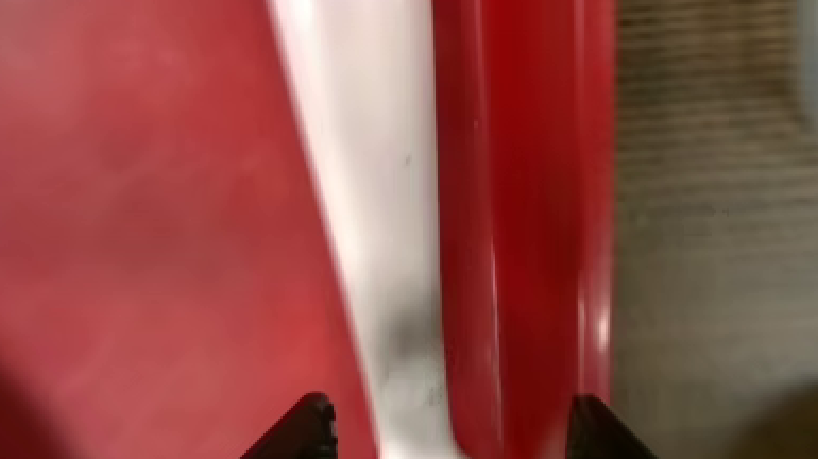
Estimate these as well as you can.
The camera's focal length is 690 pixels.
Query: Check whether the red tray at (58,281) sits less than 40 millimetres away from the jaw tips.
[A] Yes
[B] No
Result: B
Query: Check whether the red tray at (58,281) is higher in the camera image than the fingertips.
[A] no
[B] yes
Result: B
